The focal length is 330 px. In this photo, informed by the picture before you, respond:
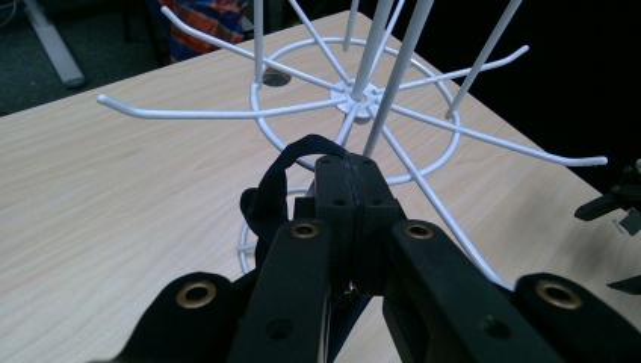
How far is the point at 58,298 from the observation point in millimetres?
265

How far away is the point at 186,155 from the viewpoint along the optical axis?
365 mm

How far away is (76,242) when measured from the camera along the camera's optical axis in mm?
292

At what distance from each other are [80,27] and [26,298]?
150.6 cm

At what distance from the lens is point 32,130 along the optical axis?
0.347 metres

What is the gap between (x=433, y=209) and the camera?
381 mm

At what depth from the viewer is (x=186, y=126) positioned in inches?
15.27

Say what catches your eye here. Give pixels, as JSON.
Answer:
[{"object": "black strap", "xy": [280, 176]}]

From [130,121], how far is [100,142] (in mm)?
40

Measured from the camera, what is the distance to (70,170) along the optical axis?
330 millimetres

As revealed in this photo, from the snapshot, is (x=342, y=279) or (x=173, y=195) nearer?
(x=342, y=279)

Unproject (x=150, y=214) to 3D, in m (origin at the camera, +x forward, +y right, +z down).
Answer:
(0.319, -0.166, 0.031)

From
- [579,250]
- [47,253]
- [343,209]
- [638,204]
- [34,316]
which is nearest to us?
[343,209]

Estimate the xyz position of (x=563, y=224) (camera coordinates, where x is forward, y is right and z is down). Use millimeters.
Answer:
(408, 304, 54)

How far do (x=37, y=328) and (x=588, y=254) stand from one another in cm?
55.6

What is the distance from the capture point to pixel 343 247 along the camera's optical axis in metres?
0.088

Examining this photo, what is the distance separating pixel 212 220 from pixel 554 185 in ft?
1.453

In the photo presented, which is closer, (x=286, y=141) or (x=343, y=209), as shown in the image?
(x=343, y=209)
